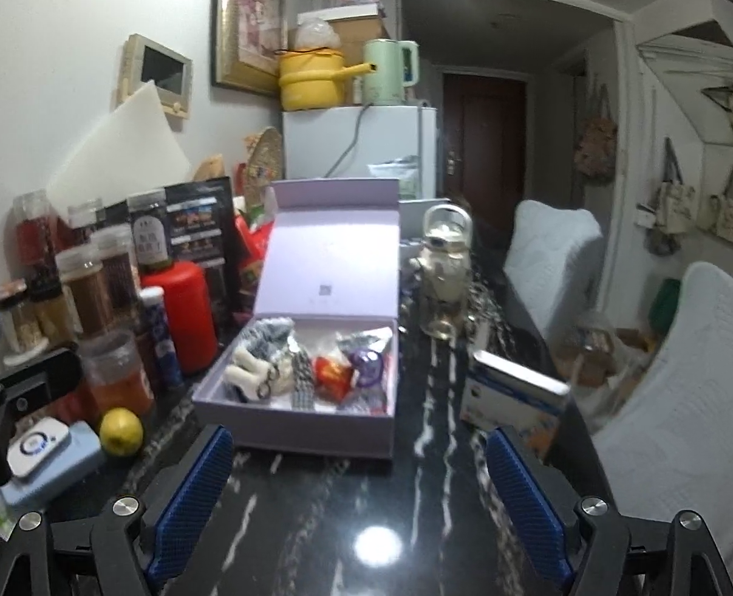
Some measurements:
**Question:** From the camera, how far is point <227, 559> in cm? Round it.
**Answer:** 24 cm.

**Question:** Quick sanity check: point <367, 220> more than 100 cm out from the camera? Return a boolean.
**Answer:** False

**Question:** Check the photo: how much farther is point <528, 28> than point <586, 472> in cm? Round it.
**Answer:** 159 cm.

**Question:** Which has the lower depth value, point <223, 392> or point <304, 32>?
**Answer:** Point <223, 392>.

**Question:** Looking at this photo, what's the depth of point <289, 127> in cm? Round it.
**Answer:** 117 cm.

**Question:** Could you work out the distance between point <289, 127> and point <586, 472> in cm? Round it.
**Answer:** 125 cm.

